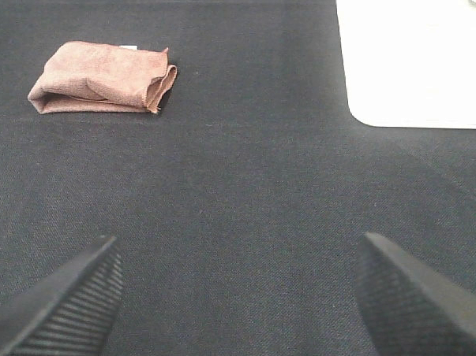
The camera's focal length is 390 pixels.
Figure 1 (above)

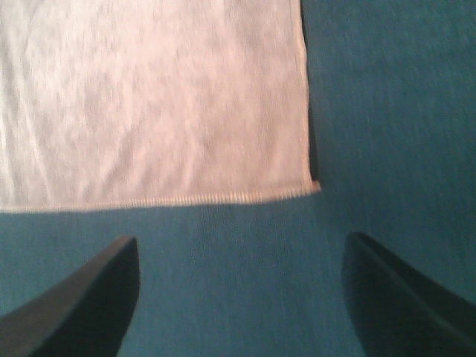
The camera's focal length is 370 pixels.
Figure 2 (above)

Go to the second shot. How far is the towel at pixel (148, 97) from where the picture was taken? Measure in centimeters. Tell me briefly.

Roughly 26.9 cm.

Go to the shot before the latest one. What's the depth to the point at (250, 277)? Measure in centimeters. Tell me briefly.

Estimated at 36.5 cm.

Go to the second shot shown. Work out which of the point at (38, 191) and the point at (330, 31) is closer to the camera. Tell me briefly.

The point at (330, 31) is closer to the camera.

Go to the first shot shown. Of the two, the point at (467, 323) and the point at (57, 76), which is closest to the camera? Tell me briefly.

The point at (467, 323) is nearer the lens.

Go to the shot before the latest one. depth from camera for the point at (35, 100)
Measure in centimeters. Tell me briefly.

The camera is 50.1 cm from the point at (35, 100).

